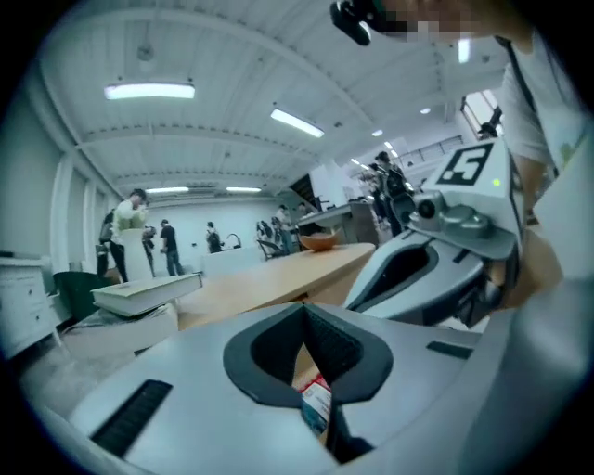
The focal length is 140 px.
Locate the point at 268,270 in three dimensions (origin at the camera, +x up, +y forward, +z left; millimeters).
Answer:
(-133, 513, 122)

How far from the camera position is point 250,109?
6.221ft

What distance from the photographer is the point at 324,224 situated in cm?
157.9

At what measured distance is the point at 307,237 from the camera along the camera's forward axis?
69.5 centimetres

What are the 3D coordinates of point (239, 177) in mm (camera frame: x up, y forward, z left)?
(1825, 4050, 1929)

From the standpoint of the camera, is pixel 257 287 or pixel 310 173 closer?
pixel 257 287

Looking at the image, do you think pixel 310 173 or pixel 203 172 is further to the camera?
pixel 310 173

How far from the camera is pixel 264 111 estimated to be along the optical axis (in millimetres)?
2028

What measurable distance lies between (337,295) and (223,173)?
457.8 centimetres

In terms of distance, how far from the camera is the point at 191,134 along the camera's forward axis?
177.9cm

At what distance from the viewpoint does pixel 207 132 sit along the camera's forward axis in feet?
6.459

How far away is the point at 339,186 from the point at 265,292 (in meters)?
3.957

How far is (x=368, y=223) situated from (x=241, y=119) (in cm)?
280.5

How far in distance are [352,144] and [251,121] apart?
255.2 cm

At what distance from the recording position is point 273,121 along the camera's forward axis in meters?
2.315

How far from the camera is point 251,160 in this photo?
11.582 feet

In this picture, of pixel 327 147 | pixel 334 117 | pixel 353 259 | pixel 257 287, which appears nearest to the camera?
pixel 257 287
